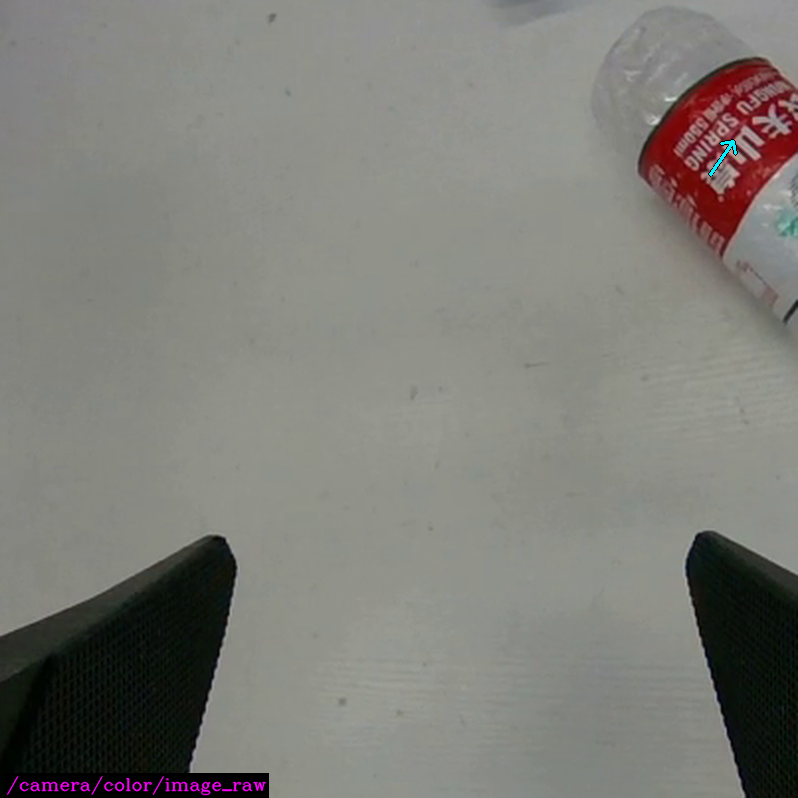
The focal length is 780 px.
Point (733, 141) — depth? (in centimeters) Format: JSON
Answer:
{"estimate_cm": 28.5}
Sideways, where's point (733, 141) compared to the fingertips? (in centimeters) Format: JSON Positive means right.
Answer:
{"right_cm": 9.9}
